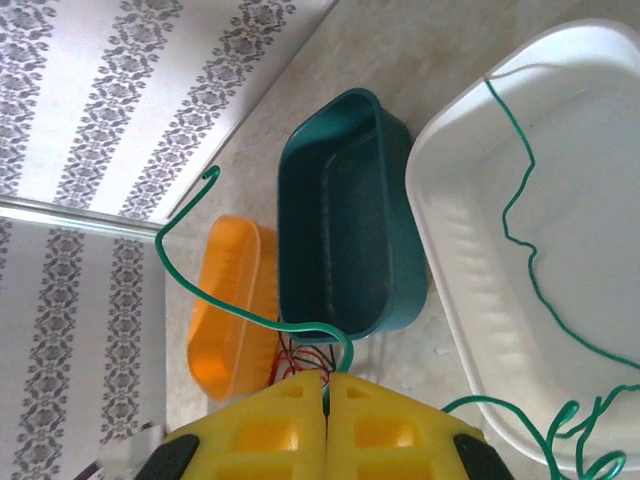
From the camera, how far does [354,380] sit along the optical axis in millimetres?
84

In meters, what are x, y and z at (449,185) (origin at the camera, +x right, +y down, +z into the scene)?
(0.110, -0.050, 0.335)

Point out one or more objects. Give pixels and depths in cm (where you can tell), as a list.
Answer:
- white tray [590, 150]: 27.2 cm
- green cable [161, 245]

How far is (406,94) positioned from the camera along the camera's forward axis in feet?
1.376

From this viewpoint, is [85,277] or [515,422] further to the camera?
[85,277]

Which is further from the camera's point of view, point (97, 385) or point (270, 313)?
point (97, 385)

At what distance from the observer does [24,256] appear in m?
0.812

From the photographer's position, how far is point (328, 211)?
1.584 feet

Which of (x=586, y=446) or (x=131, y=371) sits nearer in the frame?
(x=586, y=446)

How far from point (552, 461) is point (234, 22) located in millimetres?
621

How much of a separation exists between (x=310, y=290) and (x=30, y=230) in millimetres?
737

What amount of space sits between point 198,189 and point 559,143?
721 mm

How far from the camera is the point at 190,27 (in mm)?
565

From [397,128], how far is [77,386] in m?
0.789

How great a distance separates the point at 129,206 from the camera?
0.922 meters

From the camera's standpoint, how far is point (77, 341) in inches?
31.74

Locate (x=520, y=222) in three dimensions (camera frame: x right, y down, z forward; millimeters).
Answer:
(155, -17, 303)

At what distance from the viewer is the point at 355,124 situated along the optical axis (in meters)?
0.434
